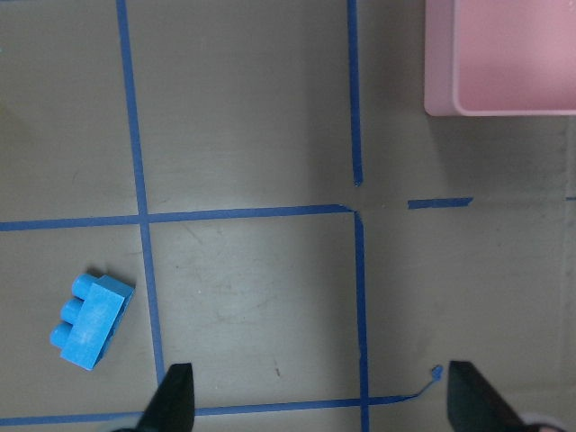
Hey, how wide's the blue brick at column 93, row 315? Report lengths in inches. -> 2.4 in
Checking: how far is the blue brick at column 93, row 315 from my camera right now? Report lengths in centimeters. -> 45.0 cm
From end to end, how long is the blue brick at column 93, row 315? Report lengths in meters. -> 0.101 m
